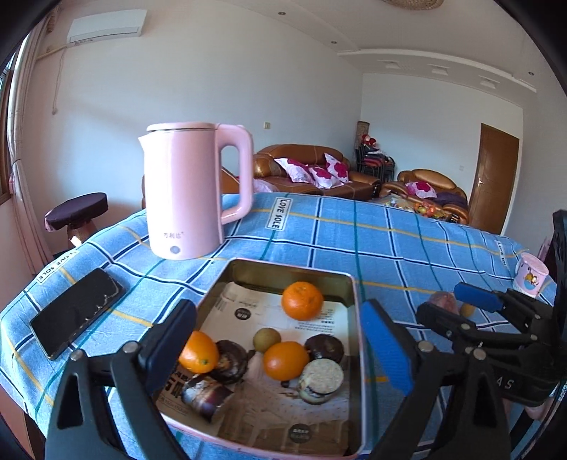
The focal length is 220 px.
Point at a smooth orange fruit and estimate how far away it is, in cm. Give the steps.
Position in the image: (302, 299)
Edge pixels: (282, 296), (322, 306)
Apparent span = sqrt((322 - 282)^2 + (306 - 296)^2) = 41 px
True span: about 4.5 cm
Depth = focal length * true span / apparent span = 220 * 4.5 / 41 = 24.1 cm
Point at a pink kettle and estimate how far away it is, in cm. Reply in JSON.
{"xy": [181, 154], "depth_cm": 27.0}
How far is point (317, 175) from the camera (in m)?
2.496
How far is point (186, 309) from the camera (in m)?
0.096
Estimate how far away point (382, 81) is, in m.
3.198
